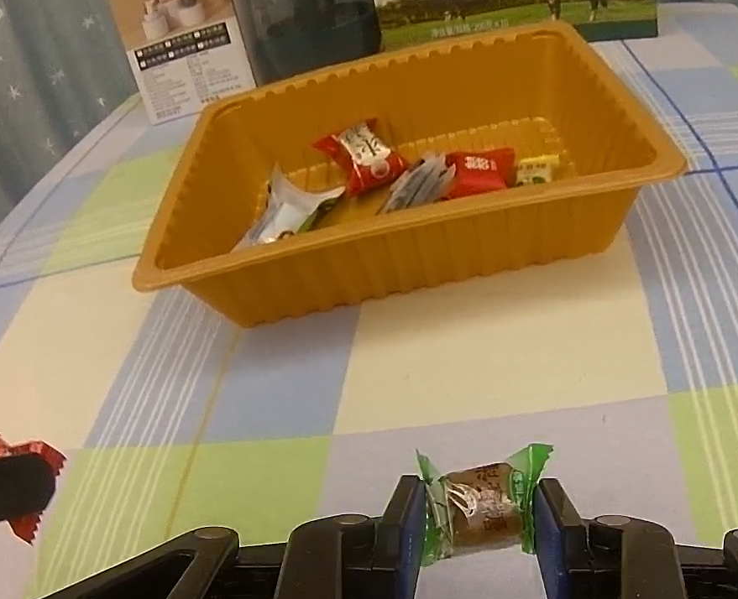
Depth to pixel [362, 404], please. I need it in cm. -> Pixel [362, 404] has a depth from the camera of 28.3 cm.
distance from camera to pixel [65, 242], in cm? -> Pixel [65, 242] has a depth from the camera of 50.0 cm.
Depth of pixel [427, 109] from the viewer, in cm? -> The distance from the camera to pixel [427, 109] is 43.4 cm.
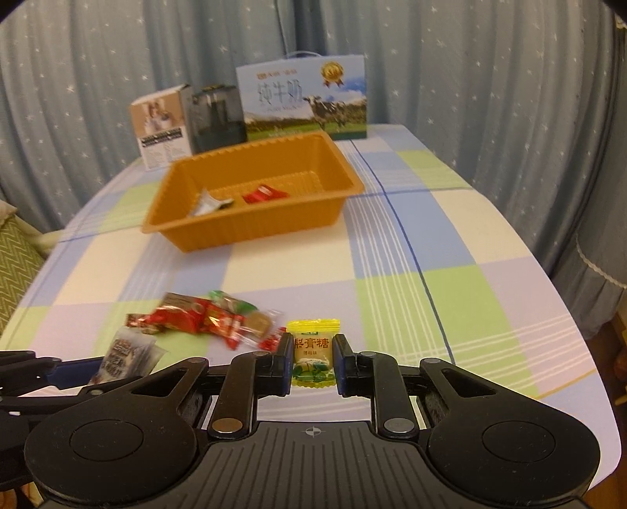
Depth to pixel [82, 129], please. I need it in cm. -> Pixel [82, 129] has a depth from the camera of 67.9 cm.
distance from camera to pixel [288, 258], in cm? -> Pixel [288, 258] has a depth from the camera of 33.9 cm.
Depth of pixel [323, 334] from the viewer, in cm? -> The distance from the camera to pixel [323, 334] is 13.6 cm.
